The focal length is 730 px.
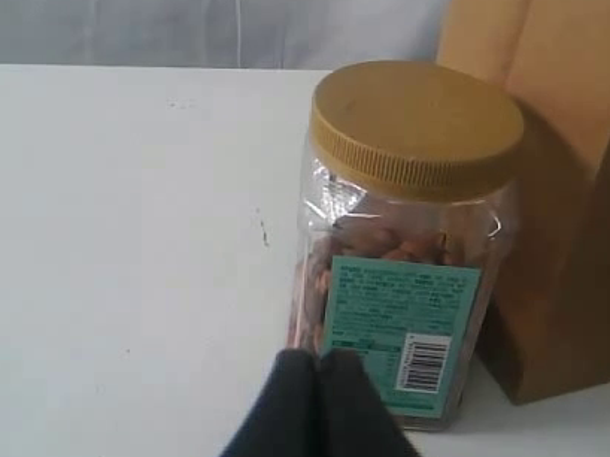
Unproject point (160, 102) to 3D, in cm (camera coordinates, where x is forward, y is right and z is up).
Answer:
(64.2, -12.7, 11.1)

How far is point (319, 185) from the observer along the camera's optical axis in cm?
28.8

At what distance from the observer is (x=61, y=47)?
77.8cm

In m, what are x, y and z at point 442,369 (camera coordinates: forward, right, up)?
(0.329, 0.061, -0.063)

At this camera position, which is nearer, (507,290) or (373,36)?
(507,290)

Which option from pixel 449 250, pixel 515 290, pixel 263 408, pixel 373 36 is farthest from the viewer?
pixel 373 36

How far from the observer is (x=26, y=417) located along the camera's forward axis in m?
0.353

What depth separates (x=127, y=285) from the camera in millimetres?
437

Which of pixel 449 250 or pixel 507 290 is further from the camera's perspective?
pixel 507 290

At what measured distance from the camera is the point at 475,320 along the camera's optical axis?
12.35 inches

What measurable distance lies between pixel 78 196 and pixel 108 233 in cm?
5.1

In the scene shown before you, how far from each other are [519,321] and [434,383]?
0.059 metres

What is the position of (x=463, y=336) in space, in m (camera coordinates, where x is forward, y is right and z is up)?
(0.318, 0.068, -0.046)

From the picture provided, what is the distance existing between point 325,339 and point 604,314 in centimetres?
13.9

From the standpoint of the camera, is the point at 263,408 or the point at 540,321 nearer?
the point at 263,408

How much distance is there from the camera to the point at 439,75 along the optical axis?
1.024 feet

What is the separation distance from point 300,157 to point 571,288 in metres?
0.288

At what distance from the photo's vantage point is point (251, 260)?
46.6cm

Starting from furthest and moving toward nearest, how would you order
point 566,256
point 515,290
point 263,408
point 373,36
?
point 373,36 > point 515,290 > point 566,256 > point 263,408

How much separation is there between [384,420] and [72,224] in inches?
16.64

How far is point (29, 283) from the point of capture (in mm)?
432

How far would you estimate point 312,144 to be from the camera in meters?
0.283

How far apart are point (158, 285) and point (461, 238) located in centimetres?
21.8
